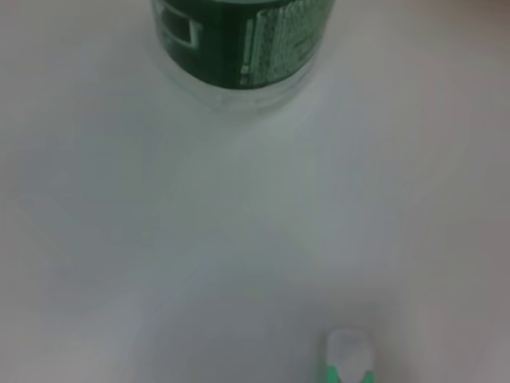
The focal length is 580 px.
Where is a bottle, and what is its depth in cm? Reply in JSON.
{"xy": [243, 21], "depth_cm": 15.3}
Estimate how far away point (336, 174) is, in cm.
21.7
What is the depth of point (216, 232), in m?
0.21
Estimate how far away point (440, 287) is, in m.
0.21
